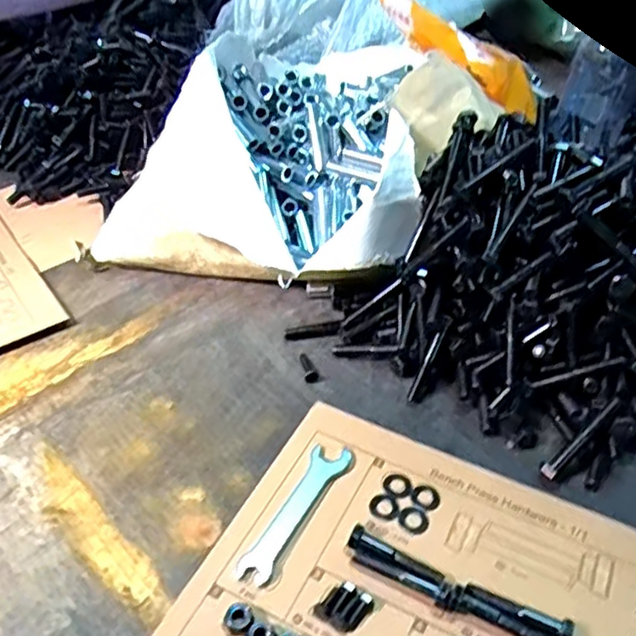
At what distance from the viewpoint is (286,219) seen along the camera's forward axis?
2.081 feet

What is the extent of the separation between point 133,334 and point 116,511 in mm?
171

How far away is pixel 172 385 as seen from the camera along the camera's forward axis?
523 mm

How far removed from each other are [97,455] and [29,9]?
29.14 inches

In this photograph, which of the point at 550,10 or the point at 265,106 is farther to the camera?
the point at 550,10

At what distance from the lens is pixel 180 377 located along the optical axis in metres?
0.530

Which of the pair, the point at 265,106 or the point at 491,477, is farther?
the point at 265,106

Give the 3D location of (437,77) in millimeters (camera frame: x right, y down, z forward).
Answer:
(102, -206, 566)

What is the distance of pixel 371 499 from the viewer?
441mm

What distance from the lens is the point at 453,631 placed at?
376mm

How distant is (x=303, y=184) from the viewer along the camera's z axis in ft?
2.085

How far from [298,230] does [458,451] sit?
0.886 ft

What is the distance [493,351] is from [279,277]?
0.195 m

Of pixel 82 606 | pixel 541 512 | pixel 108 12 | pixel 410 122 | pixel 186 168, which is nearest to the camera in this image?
pixel 82 606

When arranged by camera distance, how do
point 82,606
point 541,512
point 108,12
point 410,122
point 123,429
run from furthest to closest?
point 108,12 > point 410,122 > point 123,429 > point 541,512 > point 82,606

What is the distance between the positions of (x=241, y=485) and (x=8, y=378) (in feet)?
0.712

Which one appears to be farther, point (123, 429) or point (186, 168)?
point (186, 168)

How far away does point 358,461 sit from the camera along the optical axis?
1.521 ft

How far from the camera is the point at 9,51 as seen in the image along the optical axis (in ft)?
3.138

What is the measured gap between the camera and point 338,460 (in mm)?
463

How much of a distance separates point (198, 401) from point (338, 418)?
110mm

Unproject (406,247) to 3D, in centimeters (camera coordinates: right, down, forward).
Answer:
(7.2, -5.7, 53.8)

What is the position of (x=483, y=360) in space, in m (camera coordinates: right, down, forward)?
(0.126, 0.032, 0.501)
